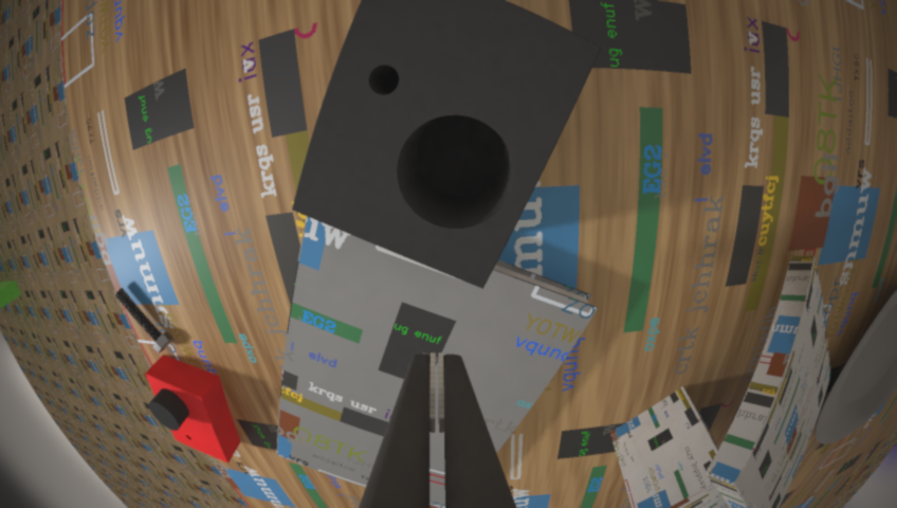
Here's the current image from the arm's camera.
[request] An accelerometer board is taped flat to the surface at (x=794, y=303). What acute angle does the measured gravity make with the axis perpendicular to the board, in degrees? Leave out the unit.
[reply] 90
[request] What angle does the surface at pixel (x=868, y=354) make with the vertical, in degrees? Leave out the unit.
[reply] 89
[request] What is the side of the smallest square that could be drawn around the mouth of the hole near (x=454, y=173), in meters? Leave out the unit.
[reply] 0.031
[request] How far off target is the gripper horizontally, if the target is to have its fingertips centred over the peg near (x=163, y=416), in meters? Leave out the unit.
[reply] 0.193
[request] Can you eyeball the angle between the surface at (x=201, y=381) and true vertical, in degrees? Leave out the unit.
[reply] 0
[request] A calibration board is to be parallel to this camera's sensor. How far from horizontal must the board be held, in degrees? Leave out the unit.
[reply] 24
